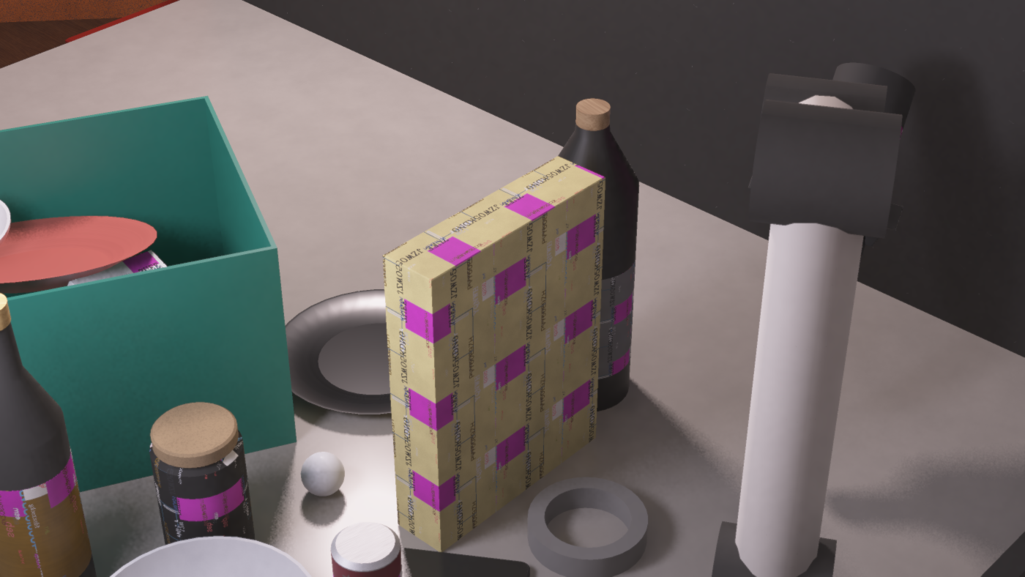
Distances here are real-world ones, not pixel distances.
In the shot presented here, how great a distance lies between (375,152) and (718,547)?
0.908 meters

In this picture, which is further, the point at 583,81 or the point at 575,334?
the point at 583,81

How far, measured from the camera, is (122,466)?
1.468 meters

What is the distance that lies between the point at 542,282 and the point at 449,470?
0.177 meters

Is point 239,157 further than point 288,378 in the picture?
Yes

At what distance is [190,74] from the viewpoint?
214.7 centimetres

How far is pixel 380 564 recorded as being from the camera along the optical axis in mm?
1205

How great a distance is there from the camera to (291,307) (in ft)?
5.597

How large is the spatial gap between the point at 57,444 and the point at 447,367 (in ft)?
1.019

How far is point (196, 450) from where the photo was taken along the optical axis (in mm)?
1309

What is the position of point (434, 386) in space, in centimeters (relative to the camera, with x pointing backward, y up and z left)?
(-129.6, -7.9, 6.3)

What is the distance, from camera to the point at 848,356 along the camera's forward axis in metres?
1.634

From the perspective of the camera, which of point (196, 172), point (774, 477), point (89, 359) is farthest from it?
point (196, 172)

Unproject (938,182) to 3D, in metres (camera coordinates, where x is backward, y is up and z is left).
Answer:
(-1.615, 0.106, -0.427)

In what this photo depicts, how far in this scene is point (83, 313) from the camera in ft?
4.481

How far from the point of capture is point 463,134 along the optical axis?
6.602ft

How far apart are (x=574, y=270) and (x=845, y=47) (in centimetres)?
43.5
